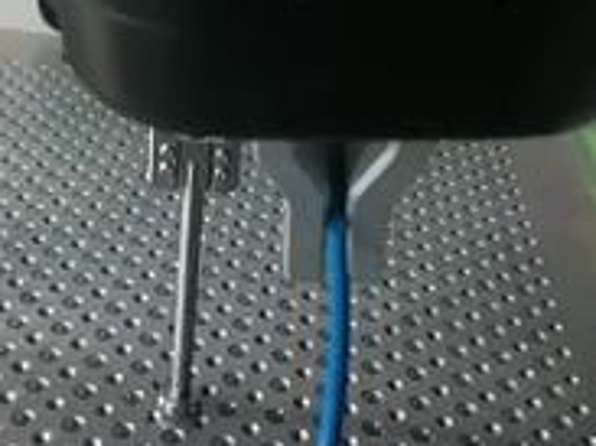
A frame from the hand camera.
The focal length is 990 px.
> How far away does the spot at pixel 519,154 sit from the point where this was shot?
Maybe 0.655 m.
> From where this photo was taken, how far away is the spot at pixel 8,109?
0.627 m, roughly.
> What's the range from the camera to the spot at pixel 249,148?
The spot at pixel 249,148 sits about 0.614 m away.
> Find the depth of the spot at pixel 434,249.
Close to 0.537 m.
